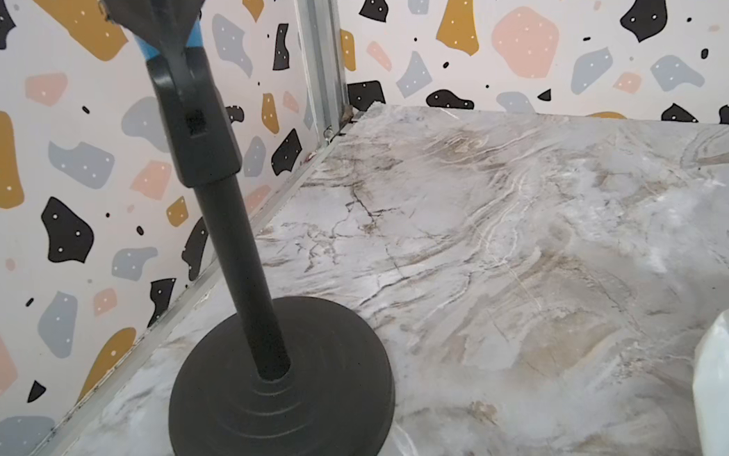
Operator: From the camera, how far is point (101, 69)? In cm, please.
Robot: Depth: 29.7 centimetres.
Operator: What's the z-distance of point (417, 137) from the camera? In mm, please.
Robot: About 450 millimetres from the camera.
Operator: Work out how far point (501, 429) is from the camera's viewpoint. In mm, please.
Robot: Roughly 215 millimetres from the viewpoint.
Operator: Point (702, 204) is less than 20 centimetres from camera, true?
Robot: no
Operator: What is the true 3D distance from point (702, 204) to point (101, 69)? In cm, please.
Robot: My estimate is 40.6 centimetres.
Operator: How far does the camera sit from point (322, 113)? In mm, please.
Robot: Roughly 531 millimetres from the viewpoint.
